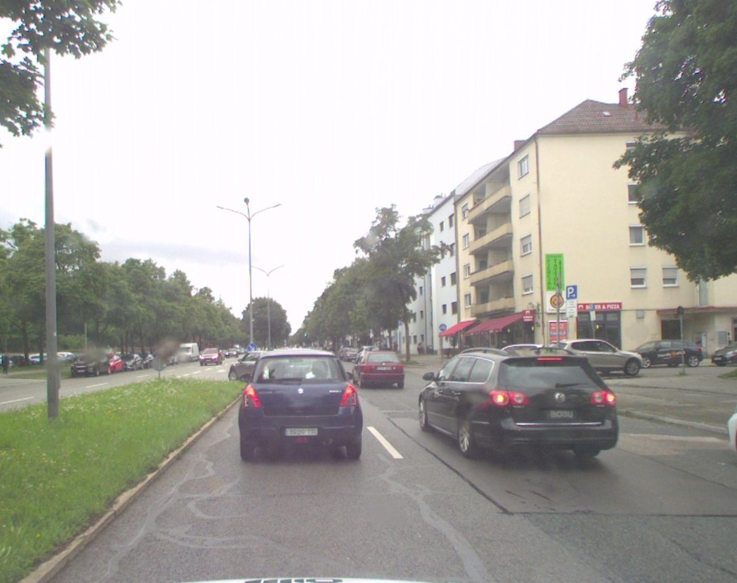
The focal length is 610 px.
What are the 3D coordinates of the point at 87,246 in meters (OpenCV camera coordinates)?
(-20.48, -3.24, 42.46)

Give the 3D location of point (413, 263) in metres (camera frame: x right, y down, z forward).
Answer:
(2.87, -1.83, 45.59)

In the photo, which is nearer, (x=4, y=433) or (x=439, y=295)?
(x=4, y=433)

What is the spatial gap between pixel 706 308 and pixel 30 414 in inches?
1594

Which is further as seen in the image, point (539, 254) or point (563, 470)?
point (539, 254)

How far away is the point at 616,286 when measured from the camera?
4279 cm

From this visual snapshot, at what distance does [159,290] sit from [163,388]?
1816 inches

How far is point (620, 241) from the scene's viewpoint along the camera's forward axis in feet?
141

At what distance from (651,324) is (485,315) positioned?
544 inches

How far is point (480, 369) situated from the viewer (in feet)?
24.4

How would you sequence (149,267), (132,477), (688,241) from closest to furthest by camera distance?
1. (132,477)
2. (688,241)
3. (149,267)

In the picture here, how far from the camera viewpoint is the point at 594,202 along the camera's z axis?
43097mm

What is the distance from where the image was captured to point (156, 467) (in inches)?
271

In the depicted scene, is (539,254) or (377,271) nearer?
(539,254)

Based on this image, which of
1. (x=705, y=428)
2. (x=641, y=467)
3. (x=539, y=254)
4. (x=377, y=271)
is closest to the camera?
(x=641, y=467)

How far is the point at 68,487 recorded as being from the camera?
5.32 metres

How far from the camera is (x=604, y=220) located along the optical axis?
1698 inches

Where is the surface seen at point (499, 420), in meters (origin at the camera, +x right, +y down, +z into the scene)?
(1.46, 1.50, 7.30)

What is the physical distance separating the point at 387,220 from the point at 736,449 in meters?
39.3

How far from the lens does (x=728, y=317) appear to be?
4169cm

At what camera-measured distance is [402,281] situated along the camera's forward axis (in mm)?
45482

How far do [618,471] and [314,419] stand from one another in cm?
362

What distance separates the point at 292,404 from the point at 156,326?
6670 cm
